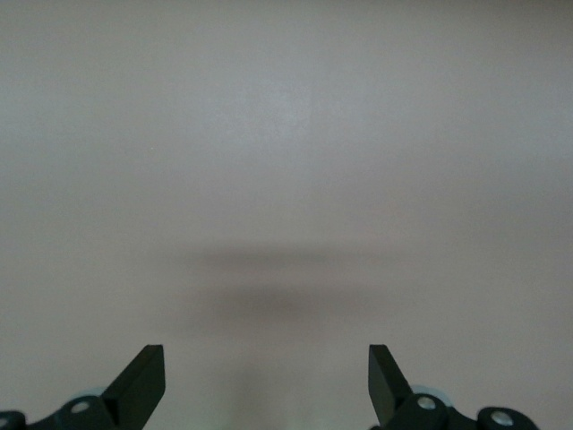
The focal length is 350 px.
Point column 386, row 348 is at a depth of 5.5 inches.
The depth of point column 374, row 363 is 5.3 inches.
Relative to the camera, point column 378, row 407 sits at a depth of 5.0 inches.
